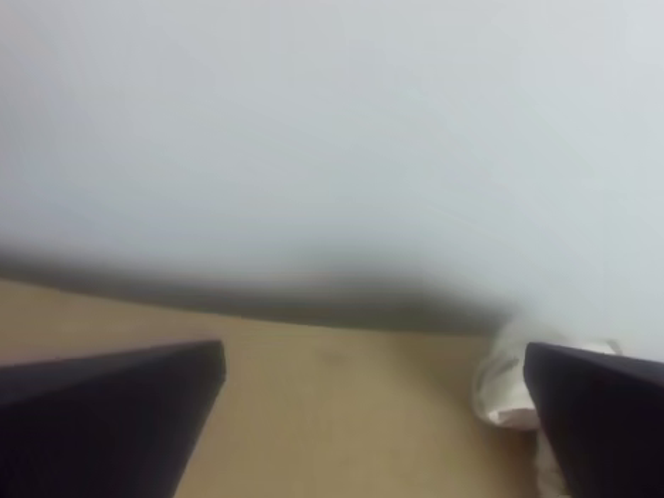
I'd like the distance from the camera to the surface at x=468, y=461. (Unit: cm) 36.1 centimetres
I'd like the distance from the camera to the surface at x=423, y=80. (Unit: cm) 44.8 centimetres
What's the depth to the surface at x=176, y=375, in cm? 8.8 centimetres
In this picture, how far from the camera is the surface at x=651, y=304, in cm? 60.1 centimetres
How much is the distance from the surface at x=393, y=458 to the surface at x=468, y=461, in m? 0.062 metres
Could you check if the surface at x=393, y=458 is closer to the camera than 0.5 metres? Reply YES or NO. YES
